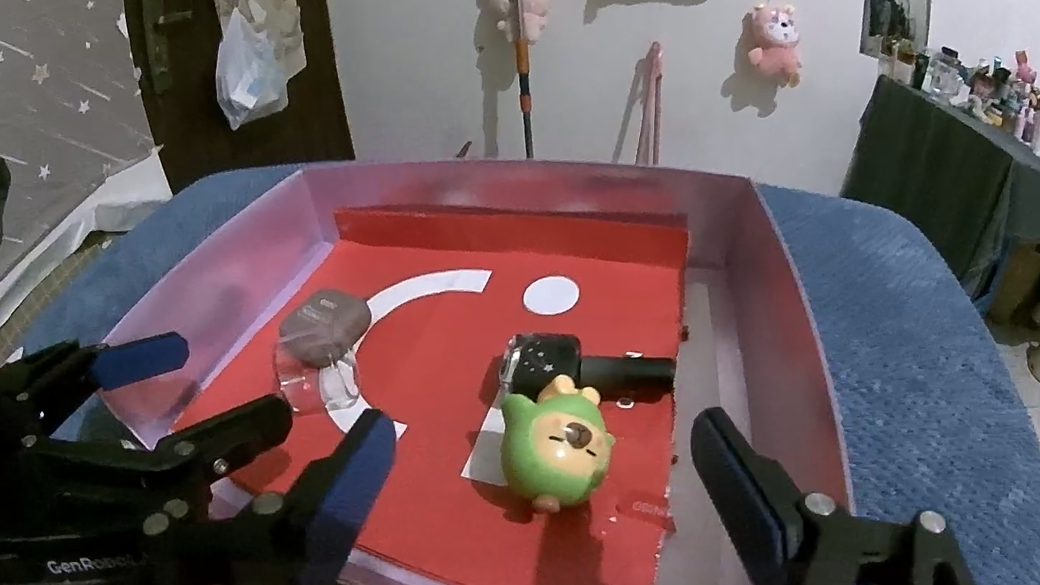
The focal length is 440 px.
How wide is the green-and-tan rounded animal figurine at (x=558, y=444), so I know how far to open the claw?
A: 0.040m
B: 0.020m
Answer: A: 0.040m
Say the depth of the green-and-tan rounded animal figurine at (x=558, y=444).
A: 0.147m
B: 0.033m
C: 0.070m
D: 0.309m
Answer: A: 0.147m
